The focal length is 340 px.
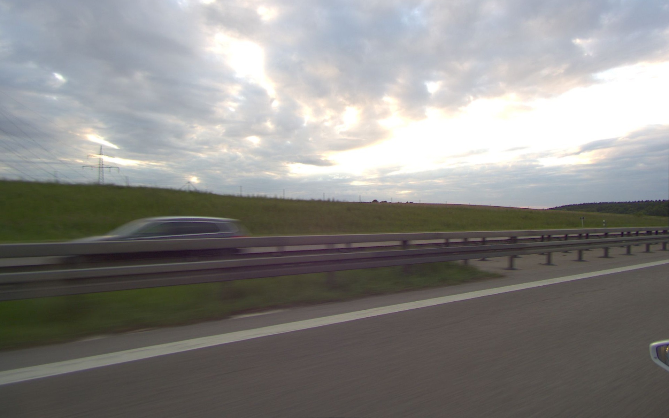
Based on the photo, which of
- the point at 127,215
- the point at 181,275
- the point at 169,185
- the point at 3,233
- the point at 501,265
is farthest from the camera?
the point at 169,185

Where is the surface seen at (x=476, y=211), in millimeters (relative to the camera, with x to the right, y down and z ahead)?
(20427, -36, 50158)

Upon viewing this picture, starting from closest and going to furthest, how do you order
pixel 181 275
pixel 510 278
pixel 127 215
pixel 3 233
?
1. pixel 181 275
2. pixel 510 278
3. pixel 3 233
4. pixel 127 215

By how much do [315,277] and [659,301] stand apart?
6.34 m

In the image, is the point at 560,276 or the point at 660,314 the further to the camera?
the point at 560,276

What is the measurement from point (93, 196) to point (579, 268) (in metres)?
28.8

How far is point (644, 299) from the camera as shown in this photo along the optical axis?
20.5ft

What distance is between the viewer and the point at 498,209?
53.8 metres

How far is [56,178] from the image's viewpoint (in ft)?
90.2

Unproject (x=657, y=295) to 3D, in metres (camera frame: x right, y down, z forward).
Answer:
(6.16, 1.55, 6.59)

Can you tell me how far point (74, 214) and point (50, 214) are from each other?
3.95 feet

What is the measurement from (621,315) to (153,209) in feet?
86.0

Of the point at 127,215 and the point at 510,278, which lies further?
the point at 127,215

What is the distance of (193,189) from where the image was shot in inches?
1275

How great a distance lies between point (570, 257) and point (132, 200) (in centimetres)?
2660

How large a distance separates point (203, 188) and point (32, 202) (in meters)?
13.1

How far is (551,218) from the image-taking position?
170 ft

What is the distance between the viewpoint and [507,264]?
1126 centimetres

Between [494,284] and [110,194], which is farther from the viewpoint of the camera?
[110,194]

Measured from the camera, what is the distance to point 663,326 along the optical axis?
4.78 m

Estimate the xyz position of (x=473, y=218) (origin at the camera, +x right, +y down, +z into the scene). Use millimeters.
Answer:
(16456, 765, 41548)

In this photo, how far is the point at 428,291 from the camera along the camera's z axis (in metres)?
6.82

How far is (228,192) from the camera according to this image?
1348 inches
